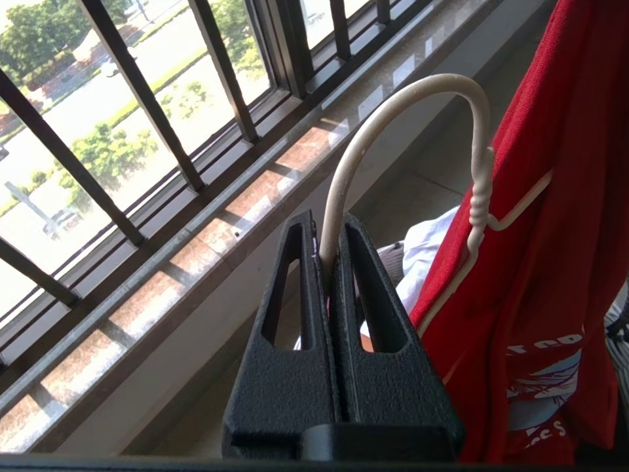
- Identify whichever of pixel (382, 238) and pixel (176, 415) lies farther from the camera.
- pixel (382, 238)
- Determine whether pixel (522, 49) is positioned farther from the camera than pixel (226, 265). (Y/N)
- Y
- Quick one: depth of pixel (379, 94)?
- 0.857m
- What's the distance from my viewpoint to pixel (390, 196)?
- 1.036m
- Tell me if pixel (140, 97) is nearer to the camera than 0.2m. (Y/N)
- N
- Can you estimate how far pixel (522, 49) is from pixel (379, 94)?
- 0.630m
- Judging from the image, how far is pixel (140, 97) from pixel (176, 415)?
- 0.564m
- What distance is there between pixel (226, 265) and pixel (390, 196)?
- 0.491m
